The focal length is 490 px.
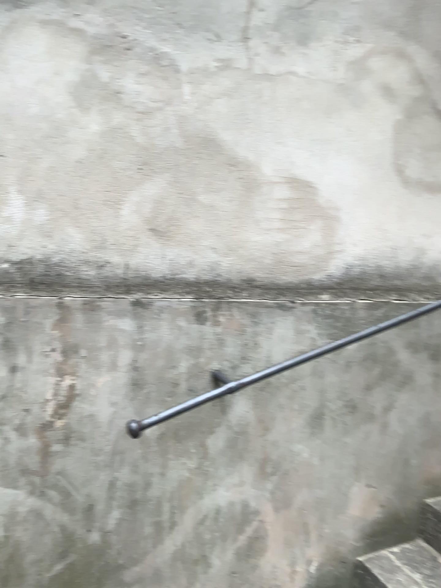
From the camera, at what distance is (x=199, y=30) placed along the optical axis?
1595 millimetres

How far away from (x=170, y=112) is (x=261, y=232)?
0.50 m

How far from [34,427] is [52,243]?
538 millimetres

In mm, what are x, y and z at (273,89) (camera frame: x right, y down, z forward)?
(188, -692, 1704)

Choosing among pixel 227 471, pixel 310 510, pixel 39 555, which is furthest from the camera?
pixel 310 510

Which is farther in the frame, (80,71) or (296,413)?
(296,413)

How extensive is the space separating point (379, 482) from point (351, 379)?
1.43ft

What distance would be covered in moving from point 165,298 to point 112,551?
797 mm

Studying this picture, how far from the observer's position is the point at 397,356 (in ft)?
6.10

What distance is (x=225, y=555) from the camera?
164 cm

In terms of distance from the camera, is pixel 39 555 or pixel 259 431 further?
pixel 259 431

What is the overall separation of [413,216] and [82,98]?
4.28 feet

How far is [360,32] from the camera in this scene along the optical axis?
1816mm

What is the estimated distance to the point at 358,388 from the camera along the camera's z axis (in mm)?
1805

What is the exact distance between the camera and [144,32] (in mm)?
1526

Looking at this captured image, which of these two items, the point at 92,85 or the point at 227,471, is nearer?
the point at 92,85

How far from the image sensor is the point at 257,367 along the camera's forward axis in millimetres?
1661

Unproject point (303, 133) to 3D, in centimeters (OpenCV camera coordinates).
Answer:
(30, -55, 175)

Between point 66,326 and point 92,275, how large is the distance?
17 cm

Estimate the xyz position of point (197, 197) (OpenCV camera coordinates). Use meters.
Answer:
(-0.07, -0.30, 1.62)

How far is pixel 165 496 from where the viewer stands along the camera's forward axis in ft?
5.12

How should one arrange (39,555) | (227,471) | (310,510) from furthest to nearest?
(310,510), (227,471), (39,555)

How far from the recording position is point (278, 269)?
5.62 ft
